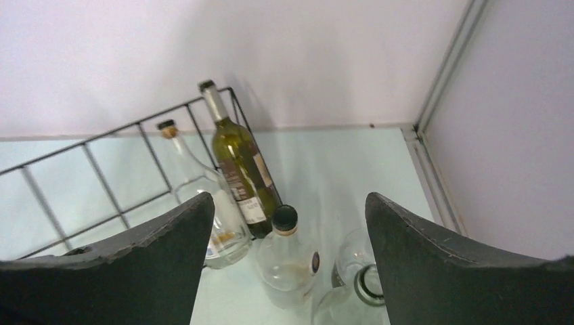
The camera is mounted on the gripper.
**Question:** The point at (181, 312) is how far from the camera?
[A] 107 millimeters
[B] 194 millimeters
**Answer:** [A]

**Question:** The point at (461, 72) is how far from the camera?
[A] 376 millimeters
[B] 234 millimeters
[C] 605 millimeters
**Answer:** [C]

**Question:** The point at (84, 245) is how far from the camera?
[A] 287 millimeters
[B] 565 millimeters
[C] 146 millimeters
[D] 74 millimeters
**Answer:** [B]

**Question:** The point at (538, 21) is how far from the camera?
[A] 425 millimeters
[B] 198 millimeters
**Answer:** [A]

**Question:** The point at (358, 158) is how far from the camera?
[A] 1447 millimeters
[B] 3041 millimeters
[C] 688 millimeters
[D] 6393 millimeters
**Answer:** [C]

**Question:** The point at (253, 294) is how far from the camera?
[A] 902 millimeters
[B] 503 millimeters
[C] 157 millimeters
[D] 281 millimeters
**Answer:** [B]

**Question:** Measure the point at (181, 312) to the point at (253, 294), straight line.
[A] 433 millimeters
[B] 138 millimeters
[C] 296 millimeters
[D] 202 millimeters
**Answer:** [A]

